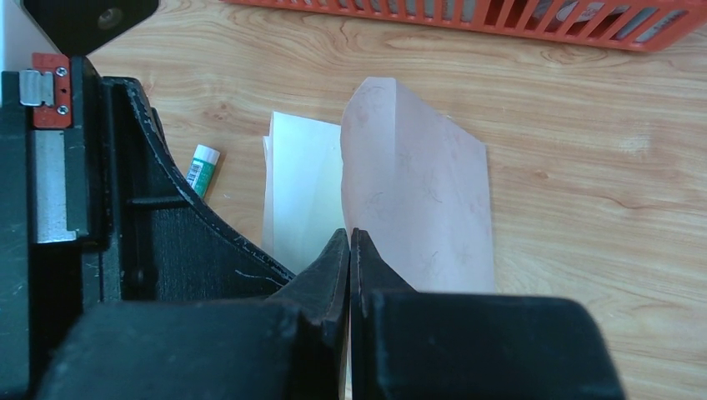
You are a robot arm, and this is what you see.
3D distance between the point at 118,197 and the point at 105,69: 0.353m
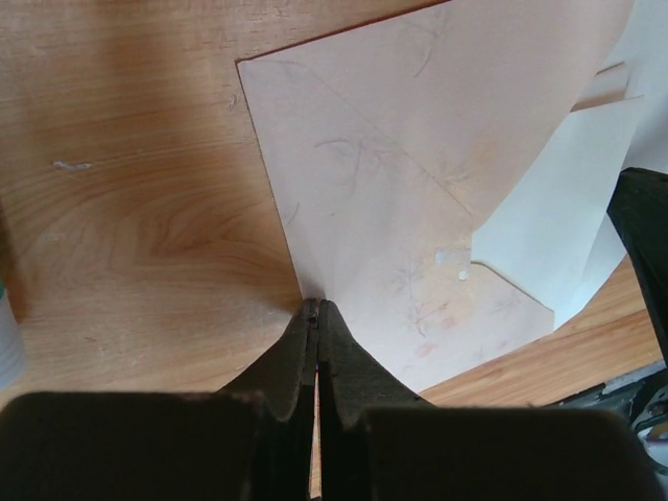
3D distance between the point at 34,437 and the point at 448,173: 0.129m
